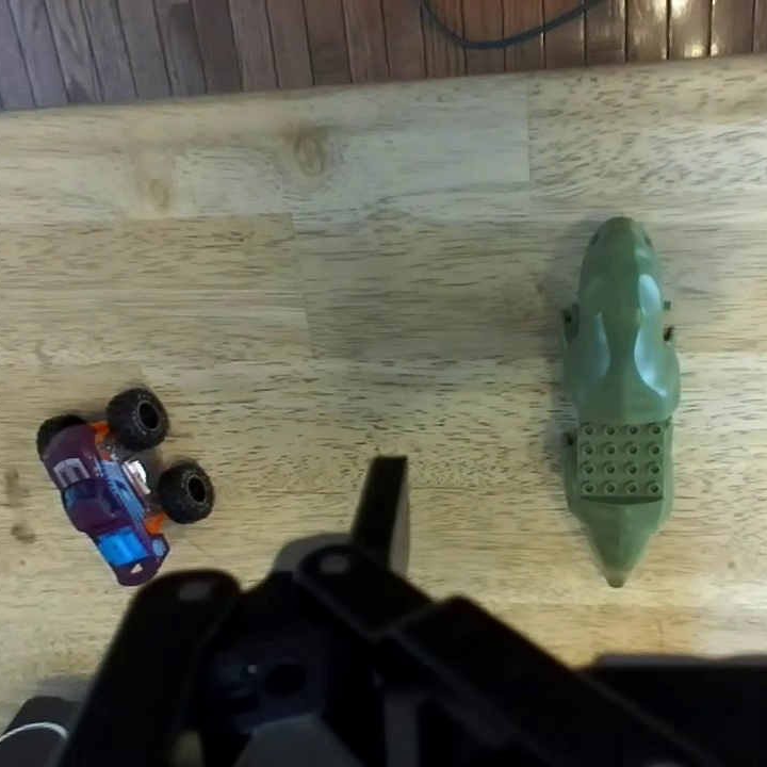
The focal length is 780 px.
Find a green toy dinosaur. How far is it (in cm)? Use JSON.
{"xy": [623, 385], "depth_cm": 27.4}
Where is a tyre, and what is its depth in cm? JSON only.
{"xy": [135, 413], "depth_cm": 34.3}
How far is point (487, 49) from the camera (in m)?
1.146
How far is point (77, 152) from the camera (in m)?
0.322
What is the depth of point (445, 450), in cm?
35.3
